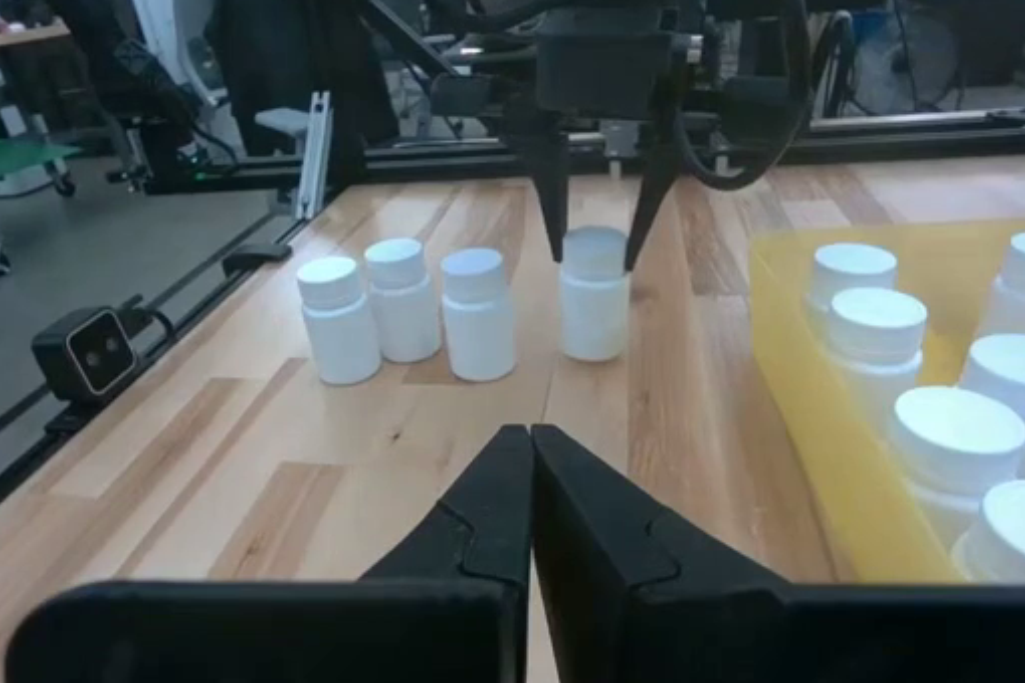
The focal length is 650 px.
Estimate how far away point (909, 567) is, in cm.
19.4
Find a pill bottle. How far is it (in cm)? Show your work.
Pixel: (404, 296)
Edge pixels: (392, 239), (416, 361)
Span in pixels = √((416 - 392)² + (361 - 239)²) = 124 px
Physical span ≈ 7.7 cm
Distance from the camera = focal length × physical span / span in pixels = 650 × 7.7 / 124 = 40.4 cm
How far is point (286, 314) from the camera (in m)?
0.493
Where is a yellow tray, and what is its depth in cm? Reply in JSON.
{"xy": [949, 254], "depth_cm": 34.9}
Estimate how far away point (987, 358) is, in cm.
23.5
